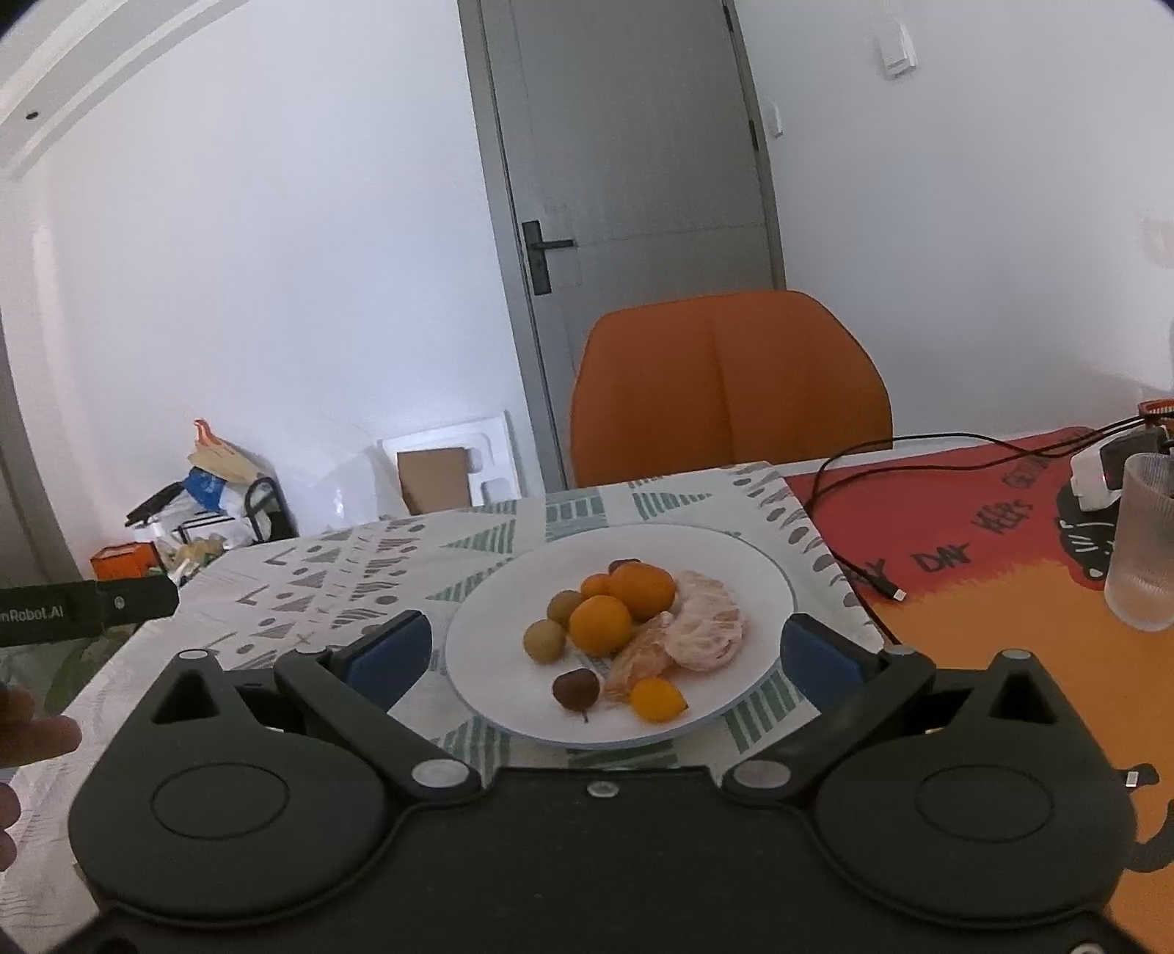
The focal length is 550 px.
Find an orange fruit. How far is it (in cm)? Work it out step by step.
Position in the image: (601, 627)
Edge pixels: (579, 649), (624, 604)
Apparent size = √((624 − 579)² + (649 − 604)²) = 64 px
Real size ≈ 3.8 cm
Distance from the camera = focal length × real size ÷ apparent size = 550 × 3.8 ÷ 64 = 32.7 cm
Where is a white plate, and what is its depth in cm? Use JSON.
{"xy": [495, 677], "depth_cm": 30.4}
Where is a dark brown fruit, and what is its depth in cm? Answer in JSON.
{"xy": [577, 690], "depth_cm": 28.3}
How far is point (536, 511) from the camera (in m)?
0.546
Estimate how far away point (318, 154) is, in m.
1.403
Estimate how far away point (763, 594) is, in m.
0.320
